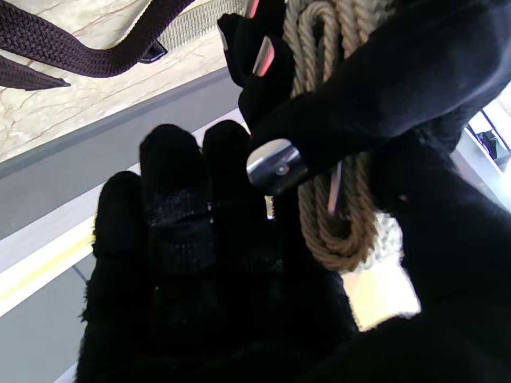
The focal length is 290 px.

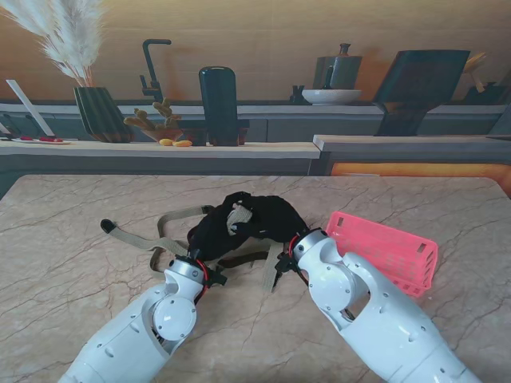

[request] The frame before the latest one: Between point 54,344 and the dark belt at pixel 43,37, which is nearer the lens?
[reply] Pretty sure it's the dark belt at pixel 43,37.
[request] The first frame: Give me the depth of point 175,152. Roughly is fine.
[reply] It's roughly 0.08m from the lens.
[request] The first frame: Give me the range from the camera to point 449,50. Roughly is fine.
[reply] Roughly 0.07m.
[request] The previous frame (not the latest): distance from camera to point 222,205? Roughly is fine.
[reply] That's 0.09m.
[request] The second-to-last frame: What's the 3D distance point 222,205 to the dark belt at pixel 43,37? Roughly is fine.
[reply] Looks like 0.23m.
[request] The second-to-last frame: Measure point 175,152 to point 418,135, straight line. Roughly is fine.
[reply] Just about 0.07m.
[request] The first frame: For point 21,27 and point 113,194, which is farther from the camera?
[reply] I'd go with point 21,27.
